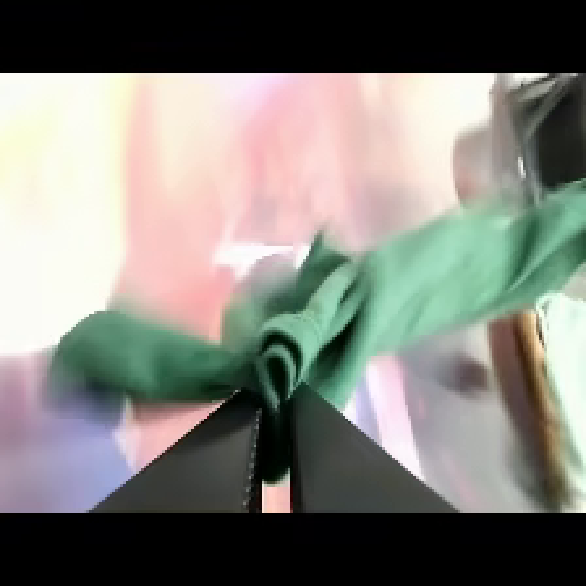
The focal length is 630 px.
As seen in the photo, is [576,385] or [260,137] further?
[576,385]

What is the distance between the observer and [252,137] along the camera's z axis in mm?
561

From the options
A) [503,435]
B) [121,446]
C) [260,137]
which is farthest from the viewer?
[503,435]

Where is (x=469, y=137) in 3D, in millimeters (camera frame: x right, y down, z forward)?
(312, -265, 999)

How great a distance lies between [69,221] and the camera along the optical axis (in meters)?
0.406

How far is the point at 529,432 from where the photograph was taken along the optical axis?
0.956 meters

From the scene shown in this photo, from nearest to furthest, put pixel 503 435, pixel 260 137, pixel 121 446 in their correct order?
pixel 121 446 < pixel 260 137 < pixel 503 435

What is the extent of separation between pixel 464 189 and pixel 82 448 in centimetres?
72.7

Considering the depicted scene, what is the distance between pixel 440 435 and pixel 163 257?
1.461 ft

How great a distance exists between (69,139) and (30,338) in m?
0.138

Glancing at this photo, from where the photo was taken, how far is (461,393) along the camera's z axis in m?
0.812

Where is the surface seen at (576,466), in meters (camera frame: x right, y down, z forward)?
(0.467, 0.252, 0.966)

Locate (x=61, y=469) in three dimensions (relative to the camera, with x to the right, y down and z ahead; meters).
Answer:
(-0.126, 0.099, 0.376)

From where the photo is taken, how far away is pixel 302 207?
604 millimetres

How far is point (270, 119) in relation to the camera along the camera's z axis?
0.585 meters

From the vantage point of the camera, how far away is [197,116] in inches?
20.19

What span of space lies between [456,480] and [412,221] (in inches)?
12.63

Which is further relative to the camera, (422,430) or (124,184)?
(422,430)

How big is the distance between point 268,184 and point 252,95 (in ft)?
0.268

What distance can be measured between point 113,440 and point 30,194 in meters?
0.164

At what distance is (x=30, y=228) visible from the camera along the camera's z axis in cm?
38.4

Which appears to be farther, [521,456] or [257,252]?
[521,456]

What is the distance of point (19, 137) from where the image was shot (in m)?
0.390
